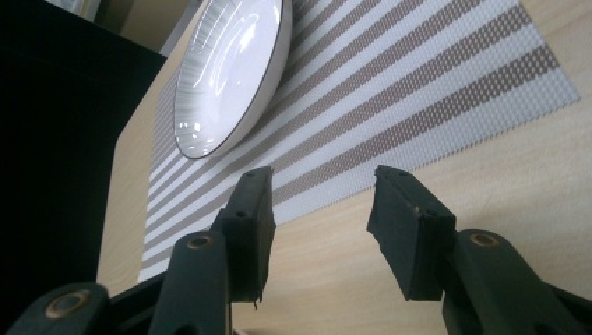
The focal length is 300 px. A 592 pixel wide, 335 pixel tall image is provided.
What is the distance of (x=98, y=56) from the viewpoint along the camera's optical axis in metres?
1.330

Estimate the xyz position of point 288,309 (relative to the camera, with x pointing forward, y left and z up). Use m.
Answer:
(0.188, 0.004, -0.088)

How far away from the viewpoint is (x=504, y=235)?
0.371ft

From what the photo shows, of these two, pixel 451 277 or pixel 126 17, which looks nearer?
pixel 451 277

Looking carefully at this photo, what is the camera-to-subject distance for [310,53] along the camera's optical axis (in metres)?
0.223

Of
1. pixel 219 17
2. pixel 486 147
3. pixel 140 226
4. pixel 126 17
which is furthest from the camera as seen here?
pixel 126 17

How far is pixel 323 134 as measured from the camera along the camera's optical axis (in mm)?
196

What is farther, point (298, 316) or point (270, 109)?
point (270, 109)

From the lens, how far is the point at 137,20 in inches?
61.45

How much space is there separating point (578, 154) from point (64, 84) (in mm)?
1671

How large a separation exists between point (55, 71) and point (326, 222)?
61.98 inches

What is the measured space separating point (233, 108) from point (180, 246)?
241 millimetres

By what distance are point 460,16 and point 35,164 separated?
1.547 metres

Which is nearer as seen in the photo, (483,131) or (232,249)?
(232,249)

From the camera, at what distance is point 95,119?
4.596 ft

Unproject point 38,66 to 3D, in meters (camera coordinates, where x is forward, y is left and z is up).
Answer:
(1.248, 1.064, 0.419)

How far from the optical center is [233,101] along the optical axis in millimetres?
298

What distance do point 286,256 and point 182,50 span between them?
39.8cm

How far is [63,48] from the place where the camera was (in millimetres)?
1263

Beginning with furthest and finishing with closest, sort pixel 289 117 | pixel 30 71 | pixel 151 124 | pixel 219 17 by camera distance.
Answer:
pixel 30 71, pixel 151 124, pixel 219 17, pixel 289 117

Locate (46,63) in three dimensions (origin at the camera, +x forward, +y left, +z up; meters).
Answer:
(1.258, 1.038, 0.434)

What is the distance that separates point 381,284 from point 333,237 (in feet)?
0.124

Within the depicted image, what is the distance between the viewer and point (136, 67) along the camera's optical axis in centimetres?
141.1
